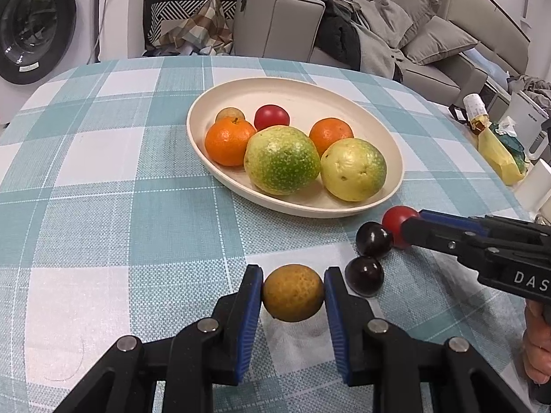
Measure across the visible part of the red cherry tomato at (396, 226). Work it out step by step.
Actual span ≈ 2.9 cm
Edges: (392, 238), (404, 205)
Span in the image = sqrt((404 - 392)^2 + (238 - 205)^2) = 35 px
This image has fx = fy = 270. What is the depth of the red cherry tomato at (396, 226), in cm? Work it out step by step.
Distance from the camera = focal length * actual span / span in the image = 270 * 2.9 / 35 = 22.4 cm
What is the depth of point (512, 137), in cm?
66.8
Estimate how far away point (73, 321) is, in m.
0.120
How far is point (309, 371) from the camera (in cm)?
14.7
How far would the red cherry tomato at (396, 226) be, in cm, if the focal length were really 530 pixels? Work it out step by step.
Distance from the camera = focal length * actual span / span in the image = 530 * 2.9 / 35 = 43.9 cm
